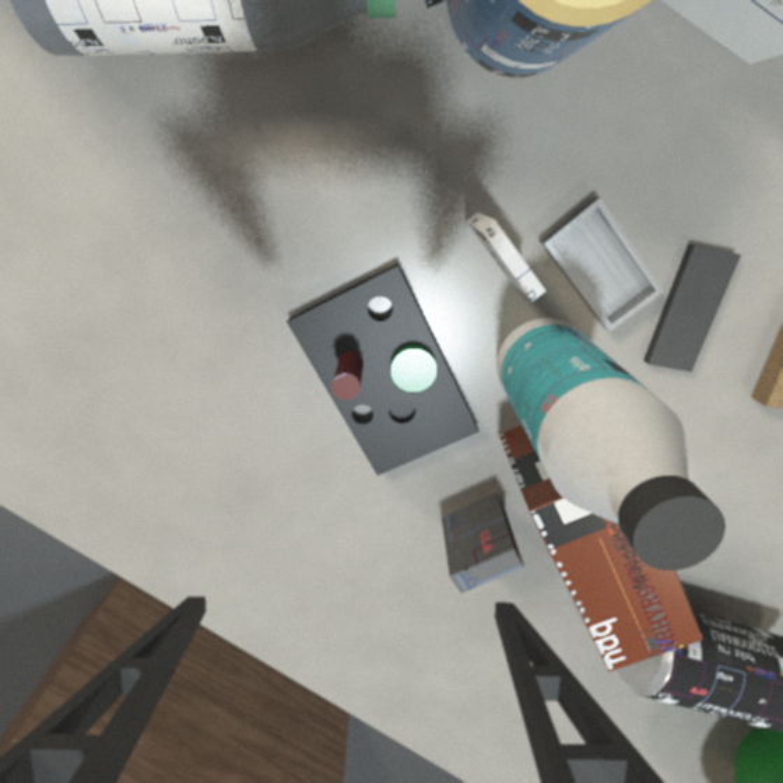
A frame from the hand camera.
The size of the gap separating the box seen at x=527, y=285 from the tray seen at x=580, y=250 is 0.7 in.
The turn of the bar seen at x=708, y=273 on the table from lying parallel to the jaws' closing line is 81°.
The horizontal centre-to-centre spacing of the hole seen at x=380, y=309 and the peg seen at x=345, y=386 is 1.5 in.
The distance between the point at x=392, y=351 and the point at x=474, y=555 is 5.4 in.
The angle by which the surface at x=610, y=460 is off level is 65°.
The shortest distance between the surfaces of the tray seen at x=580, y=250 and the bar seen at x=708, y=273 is 0.4 in.
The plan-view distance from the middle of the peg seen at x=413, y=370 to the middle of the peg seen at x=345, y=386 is 1.5 in.
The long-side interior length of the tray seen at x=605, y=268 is 2.4 in.
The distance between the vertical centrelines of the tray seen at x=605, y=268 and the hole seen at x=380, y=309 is 5.2 in.
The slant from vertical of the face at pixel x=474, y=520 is 0°.
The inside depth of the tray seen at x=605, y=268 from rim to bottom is 0.3 in.
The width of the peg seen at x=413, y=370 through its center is 1.1 in.
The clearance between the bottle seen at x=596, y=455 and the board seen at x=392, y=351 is 1.0 in.
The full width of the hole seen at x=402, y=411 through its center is 0.7 in.
